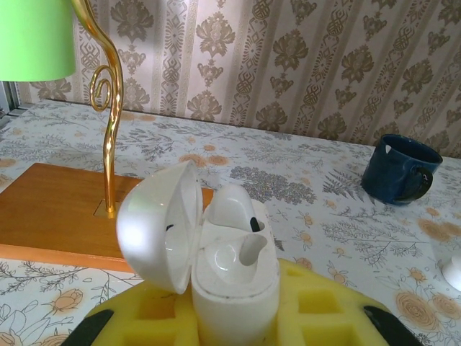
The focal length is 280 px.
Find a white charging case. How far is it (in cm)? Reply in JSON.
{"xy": [173, 244], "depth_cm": 6.2}
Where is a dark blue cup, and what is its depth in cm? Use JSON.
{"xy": [400, 169], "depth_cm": 40.2}
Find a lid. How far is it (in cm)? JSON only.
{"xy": [159, 215], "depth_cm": 5.9}
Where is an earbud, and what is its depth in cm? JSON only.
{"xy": [231, 209], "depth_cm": 7.9}
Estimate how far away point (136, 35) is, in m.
0.483
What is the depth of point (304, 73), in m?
0.549
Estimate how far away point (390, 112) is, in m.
0.616
